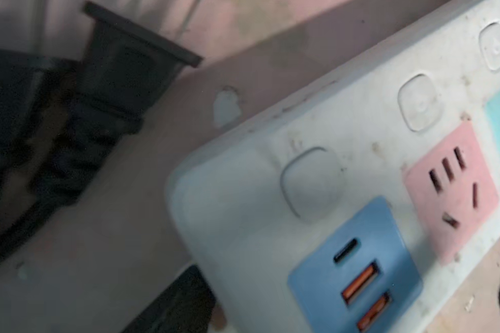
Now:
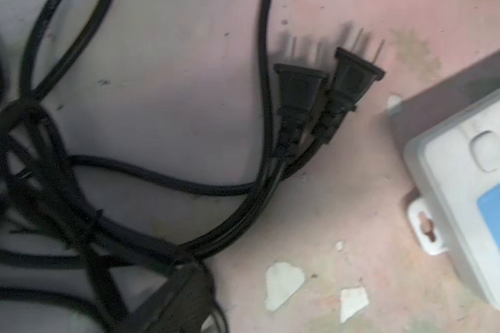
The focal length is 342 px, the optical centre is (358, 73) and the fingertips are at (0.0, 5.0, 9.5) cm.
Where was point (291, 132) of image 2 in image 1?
out of view
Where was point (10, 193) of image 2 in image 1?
out of view
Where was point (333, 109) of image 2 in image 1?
[81, 133]
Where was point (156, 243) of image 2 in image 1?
out of view
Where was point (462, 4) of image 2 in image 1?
out of view
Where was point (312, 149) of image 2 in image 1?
[31, 219]
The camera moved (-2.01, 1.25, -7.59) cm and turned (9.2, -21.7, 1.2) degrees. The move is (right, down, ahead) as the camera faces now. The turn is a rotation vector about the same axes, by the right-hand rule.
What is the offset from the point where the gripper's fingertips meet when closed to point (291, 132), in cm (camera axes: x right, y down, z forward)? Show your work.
Same point in image 1: out of view, so can't triangulate
Estimated depth ≈ 16.5 cm
Right of the camera ≈ -3.2 cm
Down from the camera ≈ 2.6 cm
From the fingertips = (right, down, depth) − fingertips = (-3.2, 2.6, 16.5) − (0.0, 5.0, 9.5) = (-3.2, -2.4, 7.0) cm
Would closing now pinch that exact spot? no
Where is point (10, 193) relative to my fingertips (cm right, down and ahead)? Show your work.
Same point in image 1: out of view, so can't triangulate
Estimated depth ≈ 13.5 cm
Right of the camera ≈ -13.7 cm
Down from the camera ≈ 4.4 cm
From the fingertips = (right, down, depth) − fingertips = (-13.7, 4.4, 13.5) − (0.0, 5.0, 9.5) = (-13.7, -0.6, 4.0) cm
Would closing now pinch that exact spot? no
